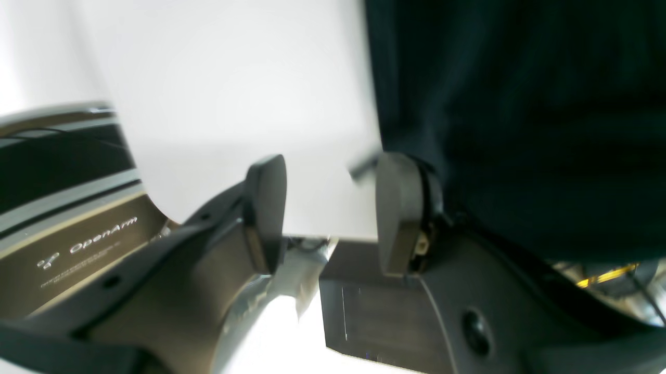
Is the surface at (212,115) at a shallower depth than the surface at (197,241)? Answer: No
Tell me the distance between the surface at (212,115) and the surface at (489,252). Answer in a sentence. Answer: The vector from the surface at (212,115) to the surface at (489,252) has a length of 9.2 inches.
The surface at (489,252) is how far from the camera? Answer in a sentence. Answer: Seen from the camera, the surface at (489,252) lies at a depth of 2.7 inches.
Give me the depth of the surface at (636,107). Answer in a sentence. Answer: The image puts the surface at (636,107) at a depth of 5.7 inches.
So how far is the surface at (197,241) from the surface at (636,107)? Answer in a sentence. Answer: Measured in 3D, the distance from the surface at (197,241) to the surface at (636,107) is 8.4 inches.
What's the depth to the surface at (320,82)? Tell me briefly. Answer: The camera depth at the surface at (320,82) is 7.6 inches.
